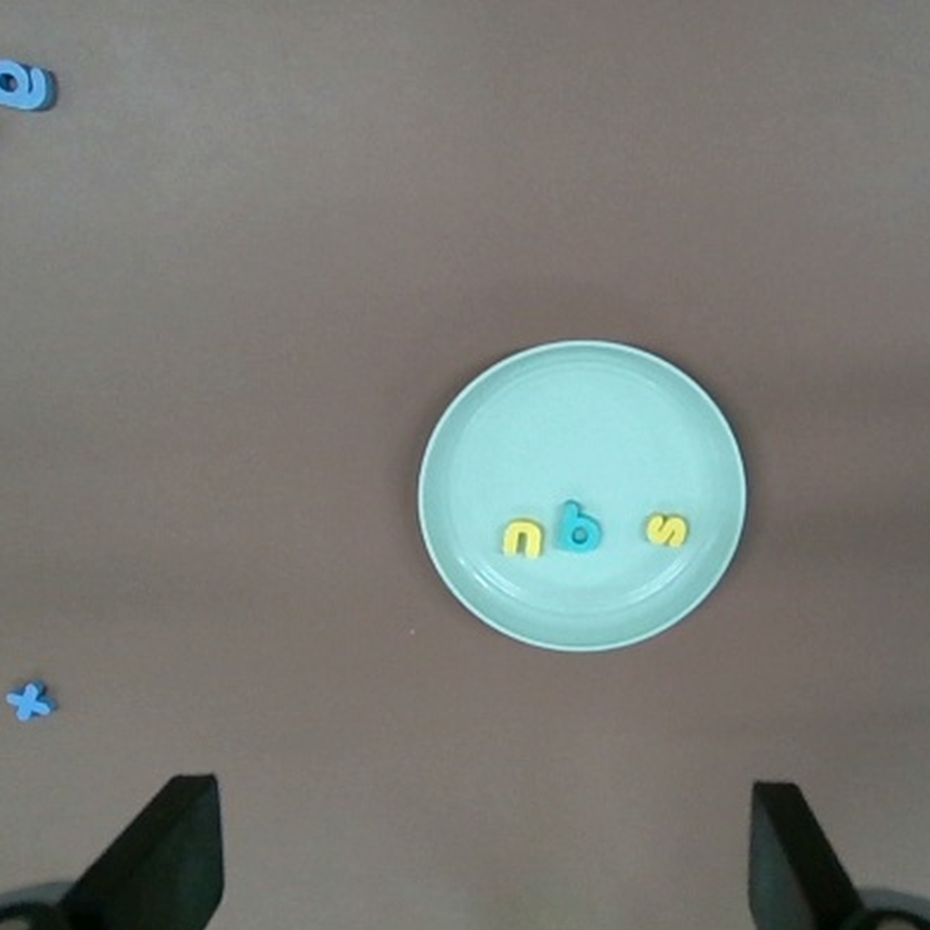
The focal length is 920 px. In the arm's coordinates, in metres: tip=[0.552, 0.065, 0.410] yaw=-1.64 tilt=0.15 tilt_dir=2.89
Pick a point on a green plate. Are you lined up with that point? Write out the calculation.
Green plate: at (573, 405)
Where the gripper would land: (548, 392)
Gap right in the image ≈ 0.016 m
Gap up in the image ≈ -0.008 m
Image right, in the arm's axes = (cos(yaw), sin(yaw)) = (cos(-1.64), sin(-1.64)) = (-0.069, -0.998)
Image up, in the arm's axes = (-sin(yaw), cos(yaw)) = (0.998, -0.069)
Move = gap right × image right + gap up × image up = 0.016 × (-0.069, -0.998) + (-0.008) × (0.998, -0.069) = (-0.009, -0.015) m
Goal = tip + move = (0.552, 0.065) + (-0.009, -0.015) = (0.543, 0.050) m
Length of the move = √((-0.009)² + (-0.015)²) = 0.017 m
Lined up (within 0.02 m)? 0.017 < 0.02, so yes
